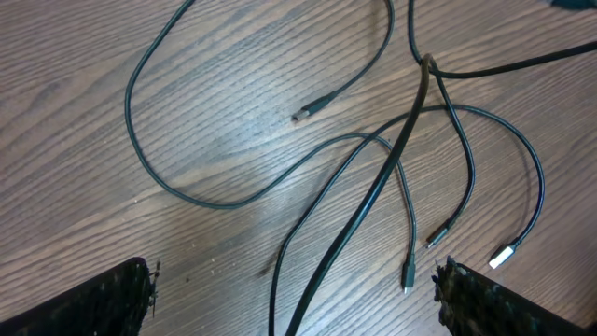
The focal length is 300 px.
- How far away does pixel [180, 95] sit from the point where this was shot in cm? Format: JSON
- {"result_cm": 28.0}
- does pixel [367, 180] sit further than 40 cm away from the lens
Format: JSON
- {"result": false}
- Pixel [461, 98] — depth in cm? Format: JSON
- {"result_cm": 33.0}
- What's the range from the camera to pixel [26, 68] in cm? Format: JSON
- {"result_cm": 25.8}
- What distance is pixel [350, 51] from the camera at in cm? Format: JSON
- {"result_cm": 30.9}
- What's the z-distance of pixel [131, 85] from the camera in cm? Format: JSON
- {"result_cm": 27.2}
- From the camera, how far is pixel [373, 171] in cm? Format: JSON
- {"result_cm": 31.1}
